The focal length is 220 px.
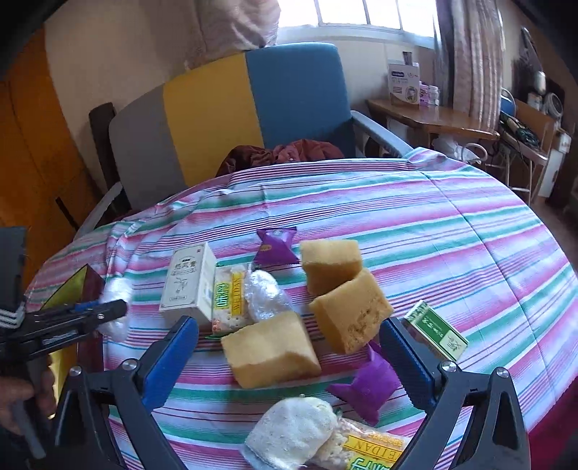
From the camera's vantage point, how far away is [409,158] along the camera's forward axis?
0.45m

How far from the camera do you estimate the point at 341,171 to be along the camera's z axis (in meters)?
0.42

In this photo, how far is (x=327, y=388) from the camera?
0.528 ft

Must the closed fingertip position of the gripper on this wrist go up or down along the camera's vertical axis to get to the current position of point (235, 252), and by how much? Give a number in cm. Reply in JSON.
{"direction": "up", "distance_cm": 3.6}

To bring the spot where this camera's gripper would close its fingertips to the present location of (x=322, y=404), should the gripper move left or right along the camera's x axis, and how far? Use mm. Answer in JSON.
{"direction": "right", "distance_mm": 24}

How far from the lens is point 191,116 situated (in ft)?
2.37

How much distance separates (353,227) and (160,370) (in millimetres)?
297

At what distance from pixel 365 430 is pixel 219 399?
13.9 cm

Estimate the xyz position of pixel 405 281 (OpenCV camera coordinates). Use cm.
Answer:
(14.0, 3.4, 23.8)

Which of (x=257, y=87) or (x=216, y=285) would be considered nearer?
(x=216, y=285)

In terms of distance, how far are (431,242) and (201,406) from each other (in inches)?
13.74

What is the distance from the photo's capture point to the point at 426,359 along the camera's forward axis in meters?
0.07

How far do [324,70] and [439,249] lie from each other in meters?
0.81

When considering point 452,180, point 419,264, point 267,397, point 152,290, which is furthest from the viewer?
point 452,180

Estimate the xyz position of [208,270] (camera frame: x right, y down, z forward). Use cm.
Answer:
(-9.5, 2.1, 25.3)

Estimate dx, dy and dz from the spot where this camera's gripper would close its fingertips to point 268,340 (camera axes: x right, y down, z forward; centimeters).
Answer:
(-1.7, 3.5, 4.3)

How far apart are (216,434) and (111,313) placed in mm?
156

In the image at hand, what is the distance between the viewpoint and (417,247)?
0.873 ft

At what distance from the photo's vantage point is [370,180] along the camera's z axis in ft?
1.28

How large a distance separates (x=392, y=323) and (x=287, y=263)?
186 millimetres

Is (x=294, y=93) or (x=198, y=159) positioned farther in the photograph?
(x=198, y=159)

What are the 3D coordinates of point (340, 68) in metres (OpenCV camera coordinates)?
(0.211, -0.734, 0.643)

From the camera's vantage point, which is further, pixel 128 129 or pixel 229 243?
pixel 128 129

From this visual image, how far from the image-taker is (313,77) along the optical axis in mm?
661

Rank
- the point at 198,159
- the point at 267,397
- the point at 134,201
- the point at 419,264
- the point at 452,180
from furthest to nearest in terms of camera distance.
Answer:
the point at 134,201 > the point at 198,159 > the point at 452,180 > the point at 419,264 > the point at 267,397

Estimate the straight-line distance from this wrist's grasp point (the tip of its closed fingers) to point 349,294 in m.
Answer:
0.08

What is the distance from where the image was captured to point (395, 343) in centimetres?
8.9
